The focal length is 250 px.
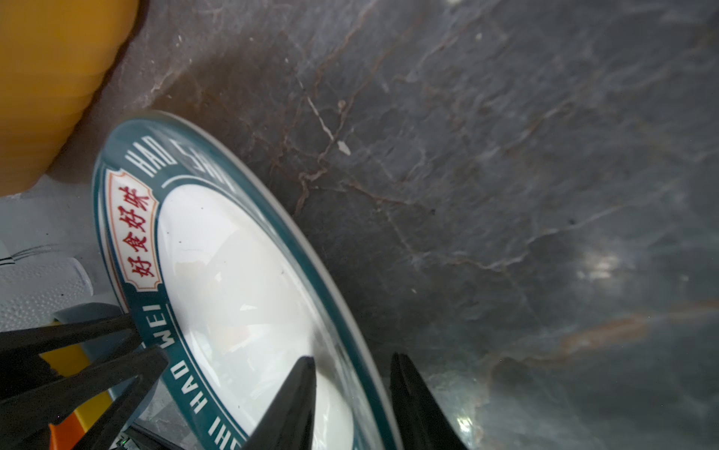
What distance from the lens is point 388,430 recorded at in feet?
0.207

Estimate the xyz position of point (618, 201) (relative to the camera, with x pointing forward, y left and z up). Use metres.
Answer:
(0.061, -0.065, 0.005)

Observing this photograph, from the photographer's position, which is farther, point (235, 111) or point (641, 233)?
point (235, 111)

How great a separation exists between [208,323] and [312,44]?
0.155 metres

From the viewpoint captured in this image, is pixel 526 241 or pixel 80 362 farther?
pixel 80 362

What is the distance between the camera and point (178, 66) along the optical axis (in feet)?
0.386

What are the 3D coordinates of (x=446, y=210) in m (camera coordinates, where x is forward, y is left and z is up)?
(0.081, -0.030, 0.004)

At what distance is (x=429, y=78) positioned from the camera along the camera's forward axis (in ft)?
0.236

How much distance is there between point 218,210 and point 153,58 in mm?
80

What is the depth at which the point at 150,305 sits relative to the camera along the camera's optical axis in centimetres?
17.0

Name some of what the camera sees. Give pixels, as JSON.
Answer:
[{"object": "yellow-orange plastic bin", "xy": [50, 78]}]

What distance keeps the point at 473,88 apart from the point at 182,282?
17.6 cm

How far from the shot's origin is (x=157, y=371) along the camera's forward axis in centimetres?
15.2

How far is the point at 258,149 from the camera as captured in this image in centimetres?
11.0

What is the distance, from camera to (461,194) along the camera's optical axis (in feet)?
0.253

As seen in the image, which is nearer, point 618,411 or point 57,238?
point 618,411

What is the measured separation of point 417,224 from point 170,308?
0.179 meters

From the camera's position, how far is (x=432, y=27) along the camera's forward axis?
0.224 ft
